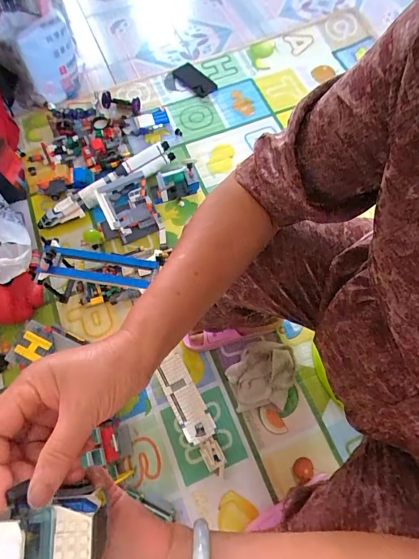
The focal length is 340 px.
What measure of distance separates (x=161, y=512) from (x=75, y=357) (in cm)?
60.7

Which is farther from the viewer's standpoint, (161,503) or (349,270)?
(161,503)

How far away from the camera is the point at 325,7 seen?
118.1 centimetres

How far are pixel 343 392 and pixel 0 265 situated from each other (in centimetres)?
65.5

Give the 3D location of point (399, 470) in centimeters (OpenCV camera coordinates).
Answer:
(21.5, 21.7, 38.8)

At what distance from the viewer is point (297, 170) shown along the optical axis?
0.302 meters

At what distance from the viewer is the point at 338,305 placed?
0.420 meters

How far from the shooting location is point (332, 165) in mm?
292

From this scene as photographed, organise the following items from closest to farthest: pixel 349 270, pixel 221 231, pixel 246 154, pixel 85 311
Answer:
pixel 221 231, pixel 349 270, pixel 85 311, pixel 246 154

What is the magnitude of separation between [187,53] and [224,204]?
1.111 meters

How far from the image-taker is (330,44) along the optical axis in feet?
3.775

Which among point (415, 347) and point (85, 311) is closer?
point (415, 347)

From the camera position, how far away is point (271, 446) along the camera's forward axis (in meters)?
0.755

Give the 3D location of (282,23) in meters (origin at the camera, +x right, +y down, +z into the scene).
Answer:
(0.249, -0.874, 1.167)

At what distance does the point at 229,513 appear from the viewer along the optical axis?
707mm

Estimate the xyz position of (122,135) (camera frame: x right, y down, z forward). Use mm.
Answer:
(-271, -445, 1059)

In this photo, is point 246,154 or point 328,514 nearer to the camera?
point 328,514

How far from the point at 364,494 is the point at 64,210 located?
918 millimetres

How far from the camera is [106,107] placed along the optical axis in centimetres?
115.0

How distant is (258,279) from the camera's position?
43.9 cm

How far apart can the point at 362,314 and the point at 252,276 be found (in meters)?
0.135

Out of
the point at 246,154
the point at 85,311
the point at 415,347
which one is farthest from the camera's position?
the point at 246,154

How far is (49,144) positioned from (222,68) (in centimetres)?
62.0
